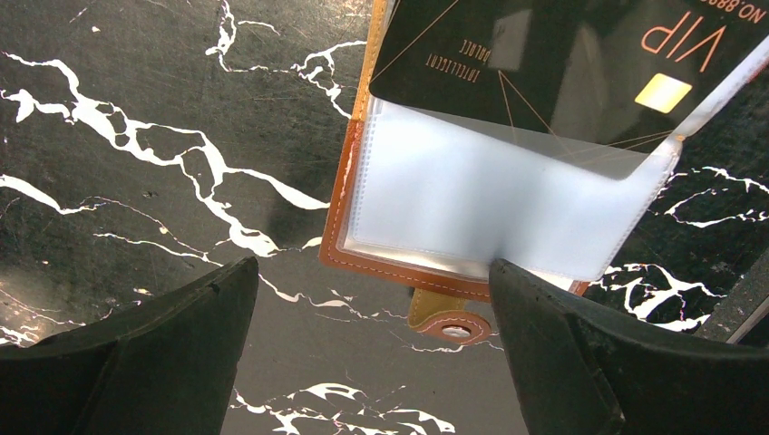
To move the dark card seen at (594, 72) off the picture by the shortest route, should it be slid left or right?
right
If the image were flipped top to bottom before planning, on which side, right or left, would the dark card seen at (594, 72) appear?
right
